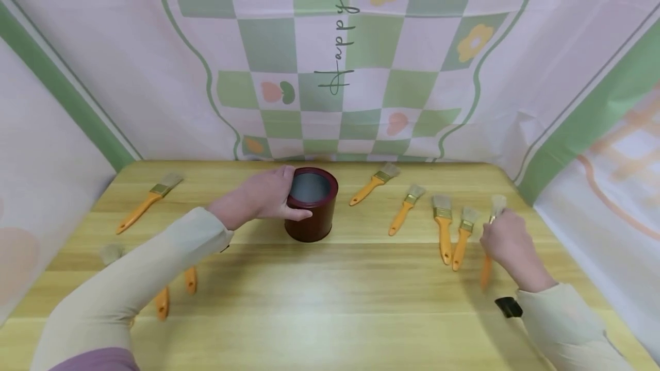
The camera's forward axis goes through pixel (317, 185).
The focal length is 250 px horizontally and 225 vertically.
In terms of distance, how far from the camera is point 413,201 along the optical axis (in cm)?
57.9

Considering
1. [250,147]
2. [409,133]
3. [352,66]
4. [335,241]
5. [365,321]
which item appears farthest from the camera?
[250,147]

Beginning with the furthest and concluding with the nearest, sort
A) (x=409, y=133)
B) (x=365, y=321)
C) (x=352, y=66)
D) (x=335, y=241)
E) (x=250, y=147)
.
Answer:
(x=250, y=147) → (x=409, y=133) → (x=335, y=241) → (x=352, y=66) → (x=365, y=321)

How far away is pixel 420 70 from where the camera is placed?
0.44 meters

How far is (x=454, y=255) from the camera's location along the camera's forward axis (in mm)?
486

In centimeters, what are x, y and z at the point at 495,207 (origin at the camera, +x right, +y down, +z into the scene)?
(31.1, 4.2, 43.0)

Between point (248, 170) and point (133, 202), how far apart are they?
261 mm

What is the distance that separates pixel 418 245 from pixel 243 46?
513 millimetres

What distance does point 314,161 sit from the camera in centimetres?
68.8

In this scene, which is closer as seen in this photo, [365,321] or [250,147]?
[365,321]

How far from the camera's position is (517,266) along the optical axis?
0.32 meters

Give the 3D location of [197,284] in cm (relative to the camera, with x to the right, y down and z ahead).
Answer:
(-21.1, 19.3, 43.1)

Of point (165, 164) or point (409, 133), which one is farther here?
point (165, 164)

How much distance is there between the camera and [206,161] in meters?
0.67

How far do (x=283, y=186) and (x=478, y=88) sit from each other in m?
0.43

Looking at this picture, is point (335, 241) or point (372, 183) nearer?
point (335, 241)

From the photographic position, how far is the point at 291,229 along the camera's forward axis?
502 millimetres

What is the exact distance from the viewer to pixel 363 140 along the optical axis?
622 mm

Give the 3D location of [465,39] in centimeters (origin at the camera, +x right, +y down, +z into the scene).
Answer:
(23.8, -26.1, 39.7)

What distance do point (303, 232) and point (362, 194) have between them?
184mm

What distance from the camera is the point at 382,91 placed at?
18.70 inches

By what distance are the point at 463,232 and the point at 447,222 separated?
1.43 inches

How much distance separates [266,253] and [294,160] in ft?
1.01
